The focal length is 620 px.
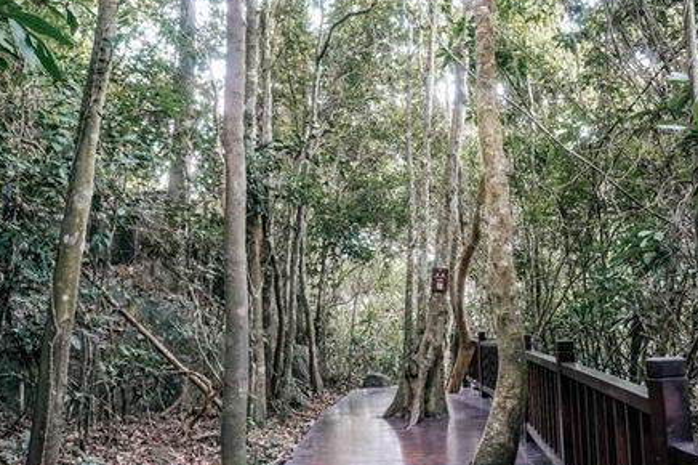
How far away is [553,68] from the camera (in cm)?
778

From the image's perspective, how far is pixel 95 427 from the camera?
5.97 m

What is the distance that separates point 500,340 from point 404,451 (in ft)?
5.36

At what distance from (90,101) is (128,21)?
2973mm

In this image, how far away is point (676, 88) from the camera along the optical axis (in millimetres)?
3692

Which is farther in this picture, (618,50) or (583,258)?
(583,258)

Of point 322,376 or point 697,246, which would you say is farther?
point 322,376

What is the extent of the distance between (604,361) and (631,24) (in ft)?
11.4

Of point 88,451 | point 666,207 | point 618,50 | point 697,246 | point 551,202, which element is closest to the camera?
point 697,246

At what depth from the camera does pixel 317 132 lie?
10.1 m

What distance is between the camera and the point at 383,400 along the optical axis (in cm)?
1000

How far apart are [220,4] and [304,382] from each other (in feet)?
22.1

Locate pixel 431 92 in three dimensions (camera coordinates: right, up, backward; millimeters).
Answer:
(1200, 2030, -8916)

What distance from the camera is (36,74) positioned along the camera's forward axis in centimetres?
431

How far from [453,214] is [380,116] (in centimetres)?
546

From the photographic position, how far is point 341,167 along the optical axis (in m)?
12.8

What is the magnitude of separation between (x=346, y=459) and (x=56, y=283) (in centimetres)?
282

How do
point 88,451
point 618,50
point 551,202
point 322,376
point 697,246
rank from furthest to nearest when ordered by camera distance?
point 322,376
point 551,202
point 88,451
point 618,50
point 697,246

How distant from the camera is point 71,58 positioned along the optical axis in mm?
5560

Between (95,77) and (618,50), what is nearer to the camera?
(95,77)

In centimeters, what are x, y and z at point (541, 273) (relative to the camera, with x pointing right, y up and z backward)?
(264, -56, -836)

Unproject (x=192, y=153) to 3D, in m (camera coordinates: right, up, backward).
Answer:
(-1.83, 0.94, -7.55)

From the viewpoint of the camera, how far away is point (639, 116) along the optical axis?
291cm
